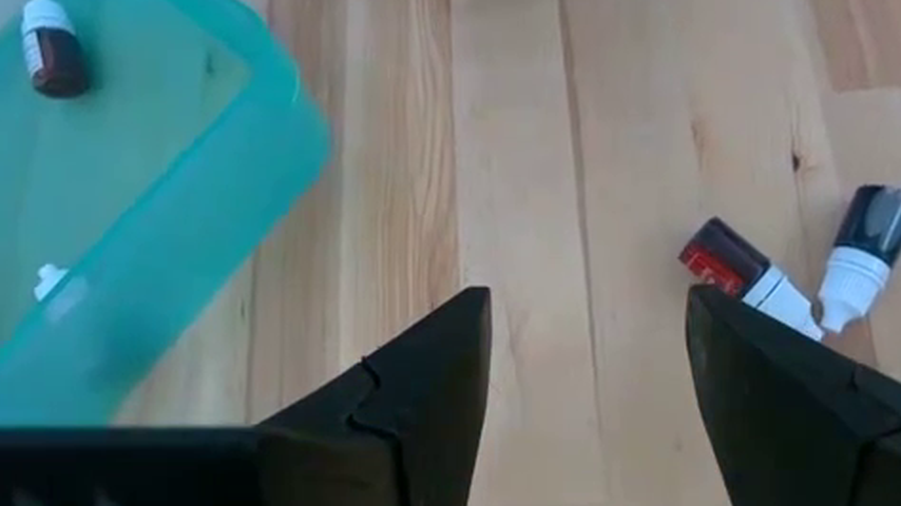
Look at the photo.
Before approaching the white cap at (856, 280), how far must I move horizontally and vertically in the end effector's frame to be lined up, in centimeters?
8.8 cm to the right, 2.9 cm down.

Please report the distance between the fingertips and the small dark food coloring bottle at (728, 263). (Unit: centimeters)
9.6 cm.

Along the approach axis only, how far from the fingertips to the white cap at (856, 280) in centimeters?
7.3 cm.

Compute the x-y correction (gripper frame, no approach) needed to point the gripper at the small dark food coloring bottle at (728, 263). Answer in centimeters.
5.0 cm to the right, 2.6 cm down.

